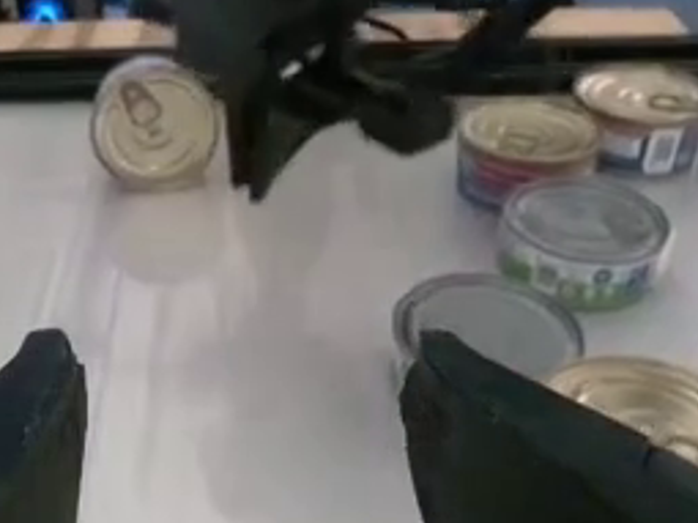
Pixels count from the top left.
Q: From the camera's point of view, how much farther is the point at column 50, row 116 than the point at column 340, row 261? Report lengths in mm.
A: 143 mm.
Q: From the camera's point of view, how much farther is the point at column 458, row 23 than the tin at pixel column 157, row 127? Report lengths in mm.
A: 205 mm.
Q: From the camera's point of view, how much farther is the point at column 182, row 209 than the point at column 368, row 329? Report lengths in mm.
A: 85 mm.
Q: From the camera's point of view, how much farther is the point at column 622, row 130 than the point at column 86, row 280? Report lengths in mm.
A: 100 mm.
